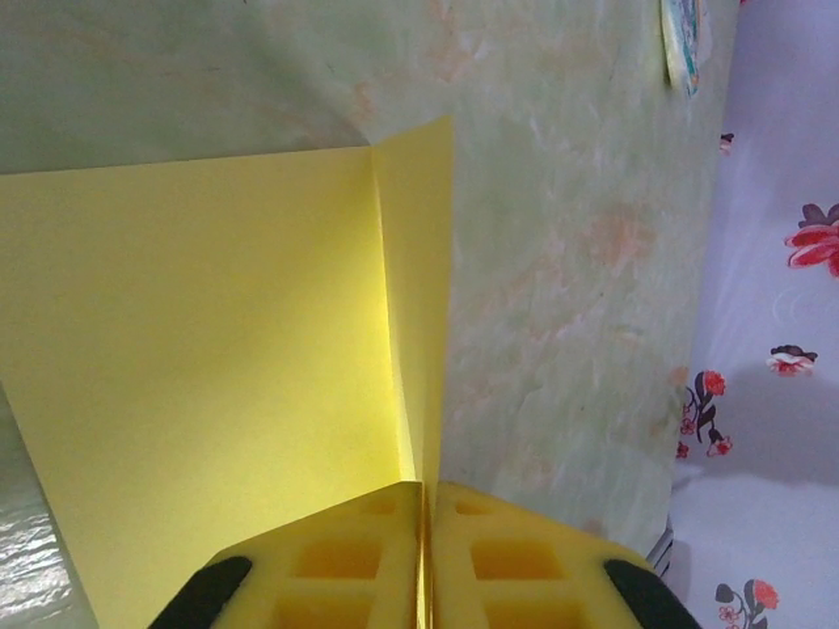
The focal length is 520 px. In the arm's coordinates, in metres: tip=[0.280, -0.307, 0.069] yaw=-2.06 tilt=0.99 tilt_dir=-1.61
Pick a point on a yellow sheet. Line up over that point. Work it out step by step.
Yellow sheet: at (198, 341)
Where the gripper would land: (248, 414)
Error right in the image ≈ -0.012 m
Error up in the image ≈ 0.021 m
Image right, in the arm's axes = (cos(yaw), sin(yaw)) = (cos(-2.06), sin(-2.06)) = (-0.470, -0.883)
Image up, in the arm's axes = (-sin(yaw), cos(yaw)) = (0.883, -0.470)
Move = error right × image right + error up × image up = -0.012 × (-0.470, -0.883) + 0.021 × (0.883, -0.470) = (0.024, 0.001) m
Goal = tip + move = (0.280, -0.307) + (0.024, 0.001) = (0.304, -0.306) m
Length of the move = √(0.024² + 0.001²) = 0.024 m
Already lined up (within 0.02 m)? 0.024 ≥ 0.02, so no
